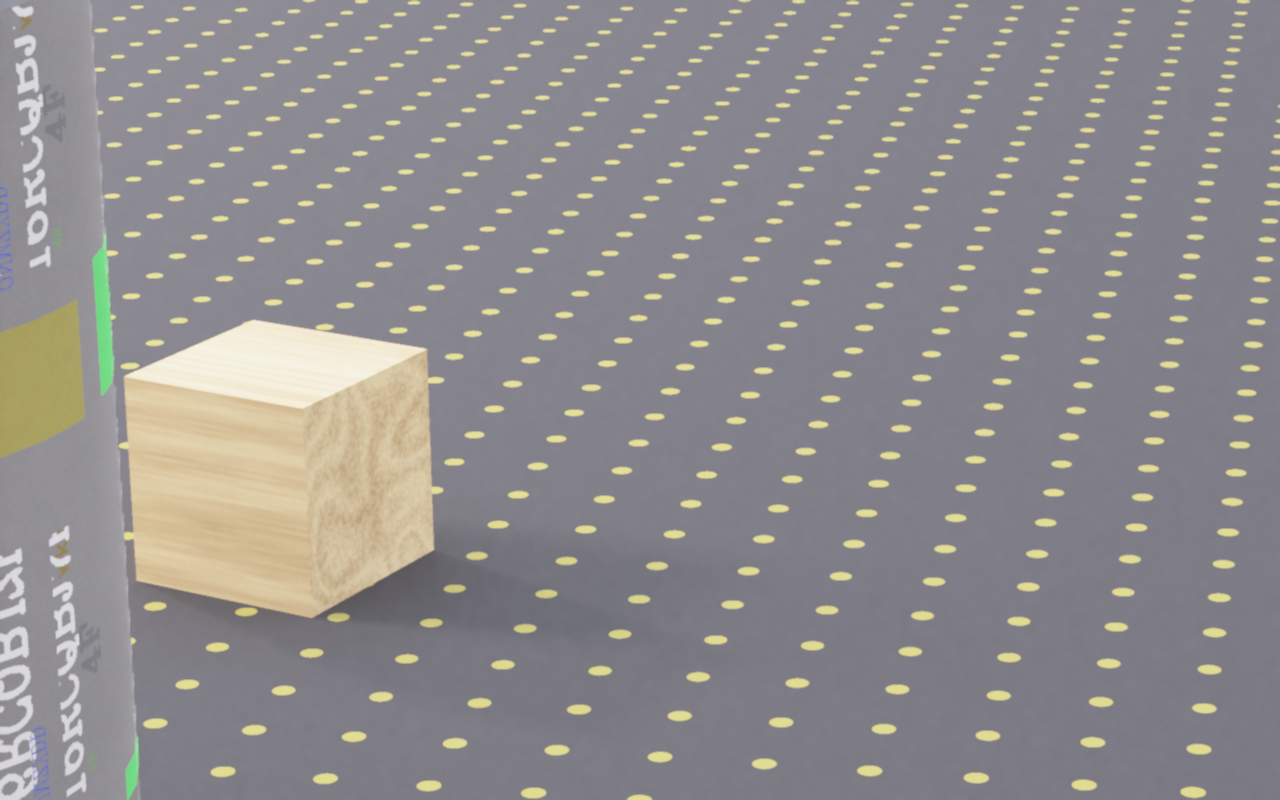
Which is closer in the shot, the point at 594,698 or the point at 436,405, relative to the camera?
the point at 594,698

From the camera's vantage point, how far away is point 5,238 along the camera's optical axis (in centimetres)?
46.2

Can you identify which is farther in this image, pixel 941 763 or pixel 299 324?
pixel 299 324

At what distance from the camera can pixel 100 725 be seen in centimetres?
49.5

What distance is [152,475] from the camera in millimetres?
691

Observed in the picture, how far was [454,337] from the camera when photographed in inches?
33.37

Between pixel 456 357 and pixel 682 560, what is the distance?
142 millimetres

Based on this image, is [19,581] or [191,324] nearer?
[19,581]

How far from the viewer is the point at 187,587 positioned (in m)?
0.695

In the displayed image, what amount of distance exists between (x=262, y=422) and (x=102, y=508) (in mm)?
183

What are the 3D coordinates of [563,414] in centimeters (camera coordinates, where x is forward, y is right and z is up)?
(79.3, -1.7, -0.3)

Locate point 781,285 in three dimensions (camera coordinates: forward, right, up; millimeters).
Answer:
(884, 34, 28)

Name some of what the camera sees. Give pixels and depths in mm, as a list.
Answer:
- cube [280,466]: 675 mm

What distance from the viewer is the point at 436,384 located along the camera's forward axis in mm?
814

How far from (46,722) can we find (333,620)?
197 millimetres

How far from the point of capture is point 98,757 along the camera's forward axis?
495 millimetres

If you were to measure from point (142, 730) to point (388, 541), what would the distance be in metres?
0.083

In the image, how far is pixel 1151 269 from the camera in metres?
0.892
